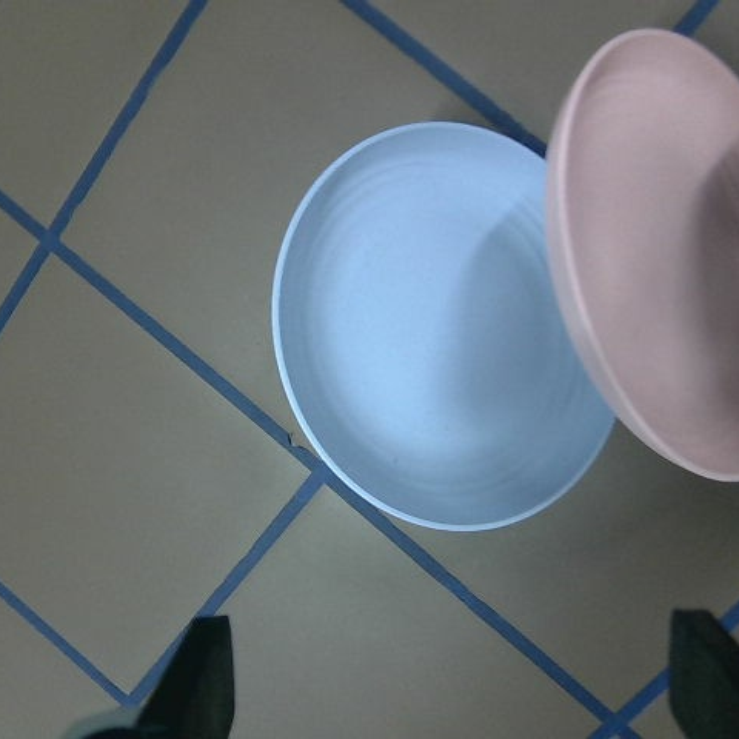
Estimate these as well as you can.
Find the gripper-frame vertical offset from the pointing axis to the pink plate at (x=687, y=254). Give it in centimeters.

9.3 centimeters up.

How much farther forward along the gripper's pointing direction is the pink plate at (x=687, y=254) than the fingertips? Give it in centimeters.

20.0 centimeters.

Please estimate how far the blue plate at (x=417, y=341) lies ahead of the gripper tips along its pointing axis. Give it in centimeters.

23.4 centimeters.

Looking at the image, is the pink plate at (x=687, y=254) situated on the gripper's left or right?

Right.

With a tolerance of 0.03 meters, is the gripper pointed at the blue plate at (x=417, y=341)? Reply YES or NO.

NO.

